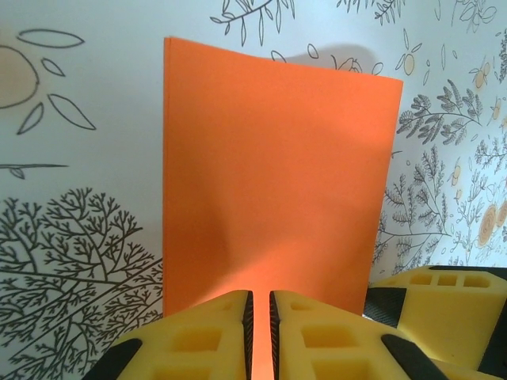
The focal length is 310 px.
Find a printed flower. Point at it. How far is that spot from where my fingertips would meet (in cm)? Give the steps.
Where the fingertips would meet: pixel (262, 303), depth ≈ 9.4 cm
Printed flower: pixel (488, 222), depth ≈ 27.3 cm
Forward = object depth − fingertip depth = 27.3 − 9.4 = 17.9 cm
Right of the fingertips ≈ 20.6 cm
Down from the fingertips ≈ -0.6 cm
Distance = √(forward² + right² + down²) = √(17.9² + 20.6² + (-0.6)²) = 27.3 cm
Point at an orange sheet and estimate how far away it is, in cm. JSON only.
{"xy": [277, 146], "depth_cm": 10.3}
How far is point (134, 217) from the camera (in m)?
0.080
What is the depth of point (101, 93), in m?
0.070
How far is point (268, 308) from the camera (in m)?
0.118
